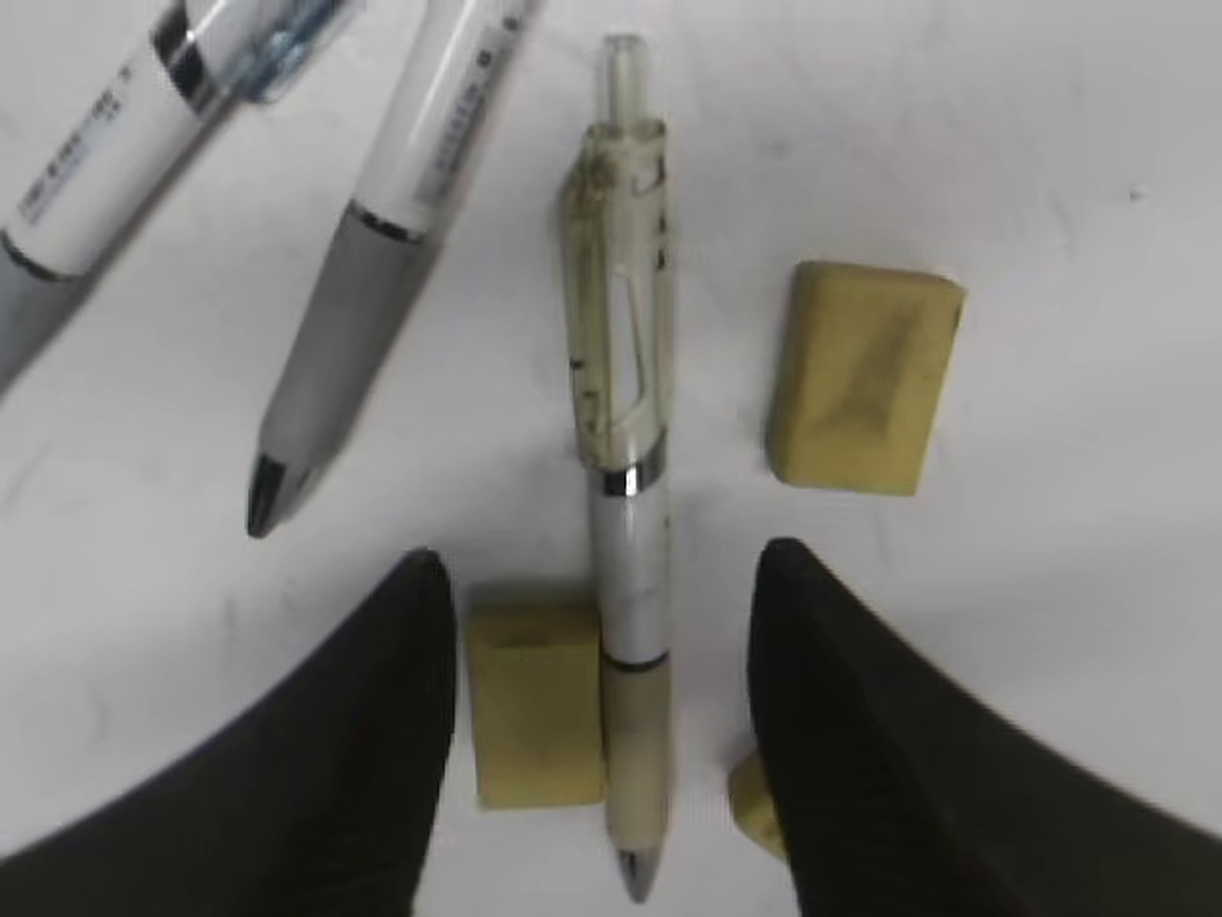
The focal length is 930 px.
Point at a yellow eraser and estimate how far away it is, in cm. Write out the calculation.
Position in the image: (871, 333)
Edge pixels: (846, 488), (883, 269)
Size in the image = √((883 - 846)² + (488 - 269)²) = 222 px
True size ≈ 3.2 cm
Depth = focal length × true size / size in the image = 930 × 3.2 / 222 = 13.4 cm
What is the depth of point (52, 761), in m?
0.168
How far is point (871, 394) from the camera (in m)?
0.133
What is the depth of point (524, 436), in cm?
14.6
